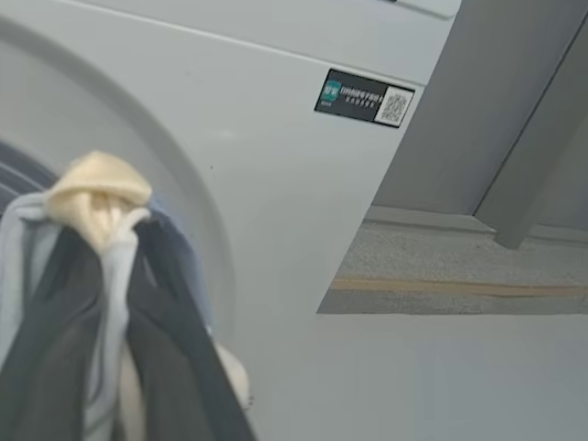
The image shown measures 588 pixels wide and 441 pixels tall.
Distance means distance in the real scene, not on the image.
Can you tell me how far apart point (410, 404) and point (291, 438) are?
32.3 cm

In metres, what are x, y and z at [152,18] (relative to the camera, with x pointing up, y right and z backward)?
(0.091, -0.061, -0.231)

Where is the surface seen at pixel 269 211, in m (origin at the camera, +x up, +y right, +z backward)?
(0.005, -0.015, -0.336)

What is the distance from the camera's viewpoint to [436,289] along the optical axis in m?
1.561

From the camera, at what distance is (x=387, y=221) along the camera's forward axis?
1.752 meters

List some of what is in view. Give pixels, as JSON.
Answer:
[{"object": "clothes", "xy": [98, 189]}]

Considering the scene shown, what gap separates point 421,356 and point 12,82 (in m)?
1.352

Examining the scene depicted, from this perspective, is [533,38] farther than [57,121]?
Yes

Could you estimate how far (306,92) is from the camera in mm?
304

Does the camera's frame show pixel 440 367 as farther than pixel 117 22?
Yes

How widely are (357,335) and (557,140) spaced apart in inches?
31.47

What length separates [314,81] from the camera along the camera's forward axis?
30.4cm

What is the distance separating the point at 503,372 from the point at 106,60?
4.804ft

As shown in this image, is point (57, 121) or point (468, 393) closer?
point (57, 121)

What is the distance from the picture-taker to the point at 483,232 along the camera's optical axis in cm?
191.6

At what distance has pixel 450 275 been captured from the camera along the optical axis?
1608mm

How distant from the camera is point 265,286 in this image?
372 mm

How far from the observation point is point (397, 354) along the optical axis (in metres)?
1.422
